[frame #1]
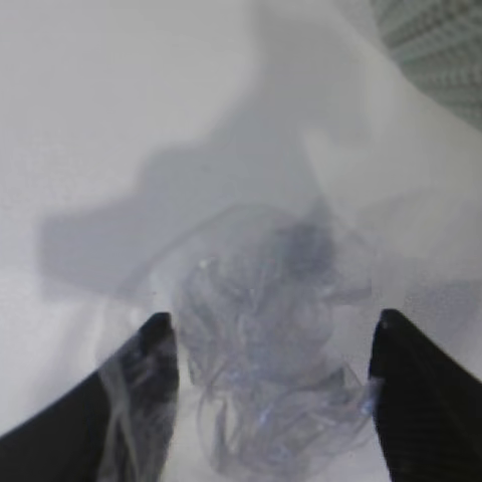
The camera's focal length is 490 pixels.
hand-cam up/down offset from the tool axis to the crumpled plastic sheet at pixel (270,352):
9 mm down
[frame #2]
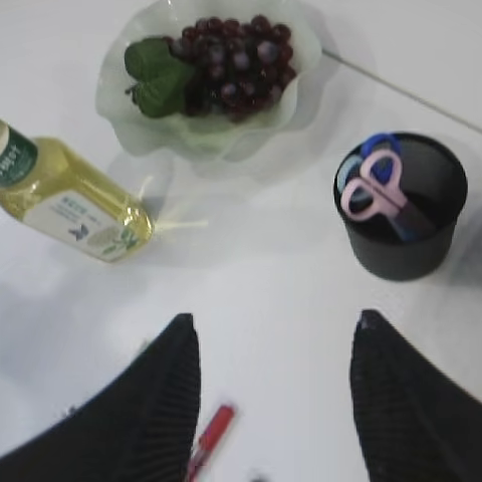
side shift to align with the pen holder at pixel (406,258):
93 mm to the right
